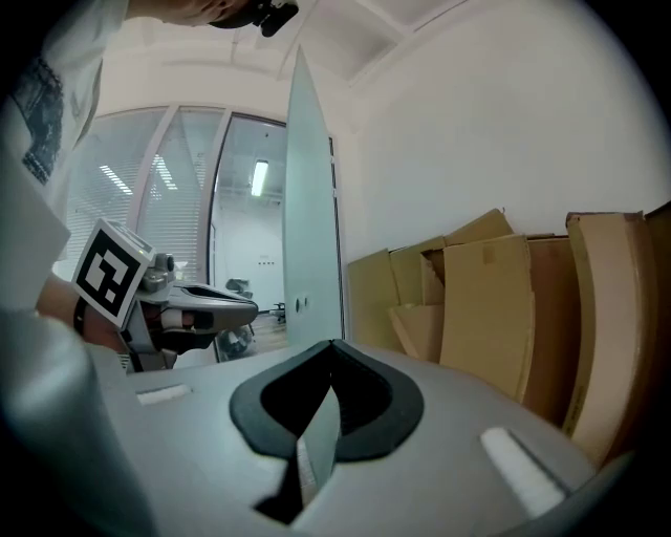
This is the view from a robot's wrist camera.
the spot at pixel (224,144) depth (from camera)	29.7 in
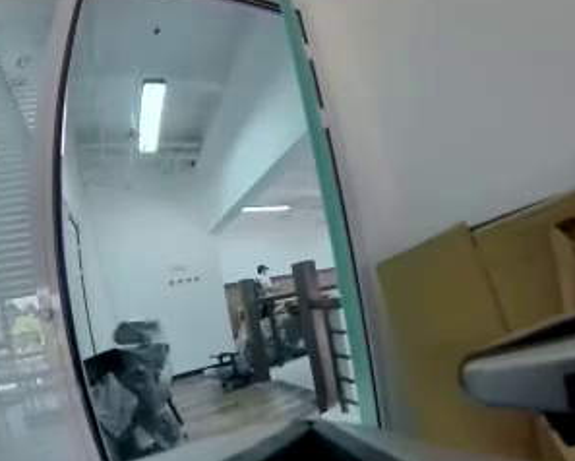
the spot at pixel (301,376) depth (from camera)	112.1 in
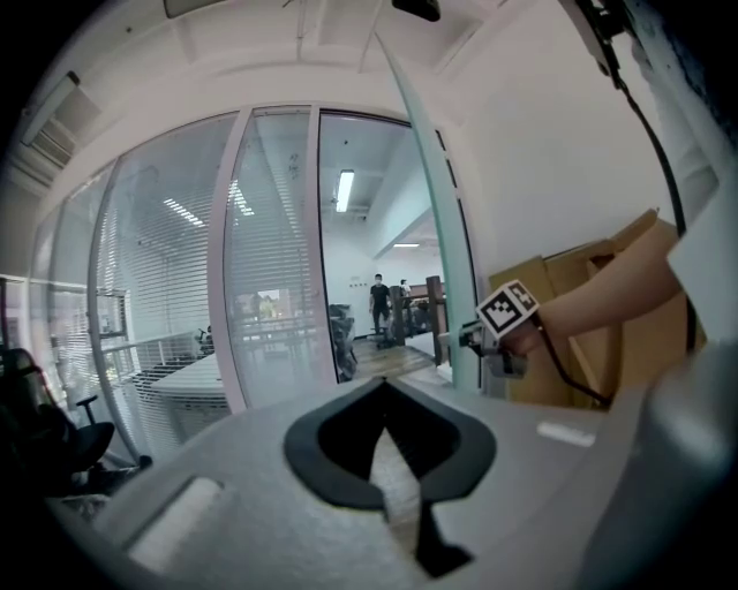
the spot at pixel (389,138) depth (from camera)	87.9 in
